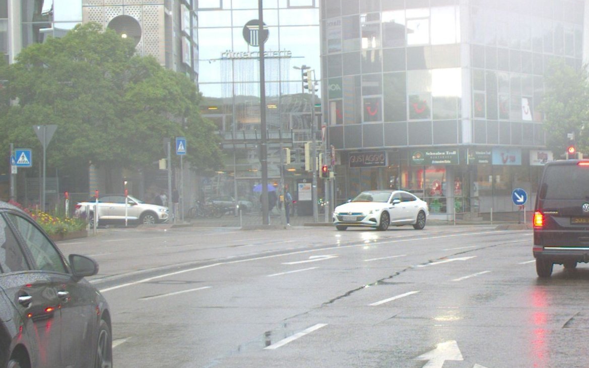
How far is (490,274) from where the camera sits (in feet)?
86.8

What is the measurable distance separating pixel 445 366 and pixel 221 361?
6.02 feet

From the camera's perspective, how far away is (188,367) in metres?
13.4

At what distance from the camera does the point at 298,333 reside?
16.6 meters

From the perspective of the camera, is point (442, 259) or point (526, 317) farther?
point (442, 259)

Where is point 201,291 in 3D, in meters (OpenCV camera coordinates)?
(-1.24, 1.42, 22.90)

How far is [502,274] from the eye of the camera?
86.9ft

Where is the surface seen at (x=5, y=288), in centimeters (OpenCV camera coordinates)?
(-125, 45, 749)

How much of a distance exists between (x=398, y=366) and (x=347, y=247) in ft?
75.4

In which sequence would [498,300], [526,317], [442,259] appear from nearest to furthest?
[526,317]
[498,300]
[442,259]

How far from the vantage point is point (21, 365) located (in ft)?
27.6

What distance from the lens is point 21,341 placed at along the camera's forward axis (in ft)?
26.4

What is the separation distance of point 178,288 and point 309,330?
23.8 ft

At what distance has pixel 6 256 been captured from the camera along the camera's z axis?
7.59m

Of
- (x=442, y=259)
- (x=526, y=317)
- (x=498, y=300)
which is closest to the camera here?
(x=526, y=317)

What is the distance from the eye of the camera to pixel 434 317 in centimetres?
1838

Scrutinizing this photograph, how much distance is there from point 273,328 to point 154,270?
10.4 metres

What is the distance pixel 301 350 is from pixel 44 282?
7671mm

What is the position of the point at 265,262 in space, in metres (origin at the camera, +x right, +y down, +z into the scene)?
(-0.52, 1.37, 30.43)

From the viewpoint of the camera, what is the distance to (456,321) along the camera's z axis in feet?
59.3

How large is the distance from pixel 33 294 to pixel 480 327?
9.92 m
